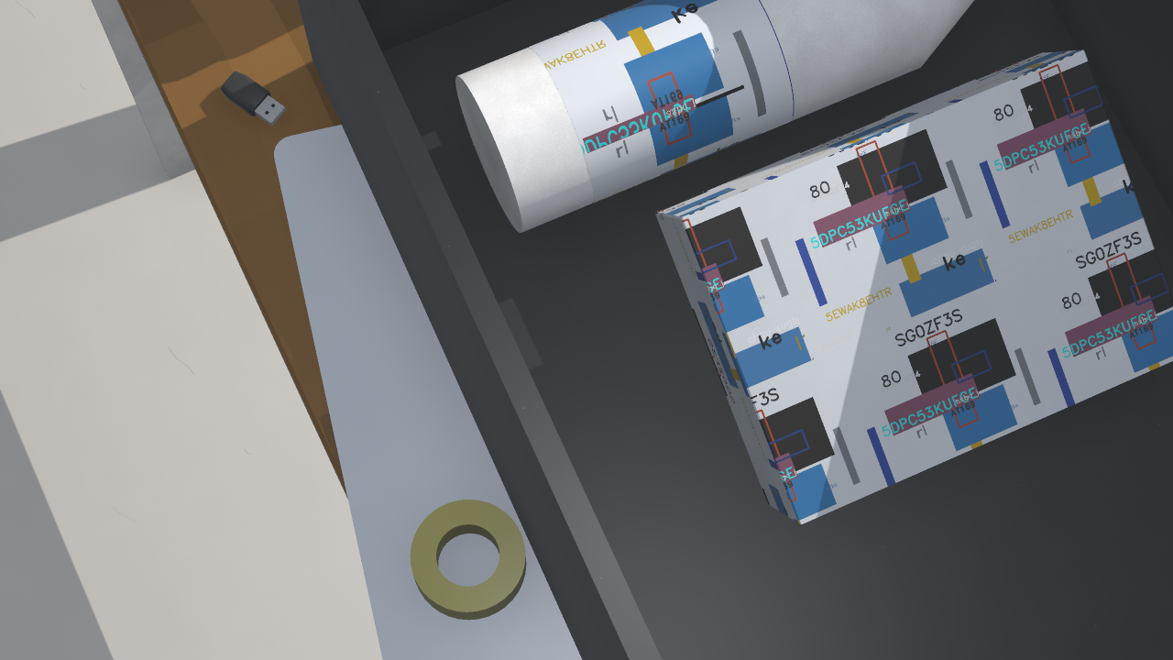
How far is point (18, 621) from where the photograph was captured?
1.80 metres

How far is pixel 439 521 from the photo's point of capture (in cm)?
116.3

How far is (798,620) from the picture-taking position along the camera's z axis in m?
1.16

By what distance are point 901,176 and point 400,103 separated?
257mm

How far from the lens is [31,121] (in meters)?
1.94

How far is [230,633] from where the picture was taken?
1.80 m

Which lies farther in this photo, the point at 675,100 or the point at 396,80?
the point at 396,80

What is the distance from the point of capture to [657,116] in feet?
3.84

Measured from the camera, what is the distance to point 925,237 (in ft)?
3.69

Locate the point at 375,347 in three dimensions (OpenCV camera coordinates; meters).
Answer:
(-0.111, 0.009, 1.213)

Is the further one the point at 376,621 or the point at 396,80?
the point at 396,80

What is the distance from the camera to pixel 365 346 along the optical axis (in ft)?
3.98

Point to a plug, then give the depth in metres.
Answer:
(252,97), 1.249 metres

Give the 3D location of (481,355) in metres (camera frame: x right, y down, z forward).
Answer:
(-0.046, 0.011, 1.019)

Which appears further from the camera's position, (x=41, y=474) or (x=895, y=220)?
(x=41, y=474)

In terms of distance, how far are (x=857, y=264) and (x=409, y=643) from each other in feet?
0.97

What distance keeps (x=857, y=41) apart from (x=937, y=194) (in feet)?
0.36

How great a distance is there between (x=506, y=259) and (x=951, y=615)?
0.30 meters
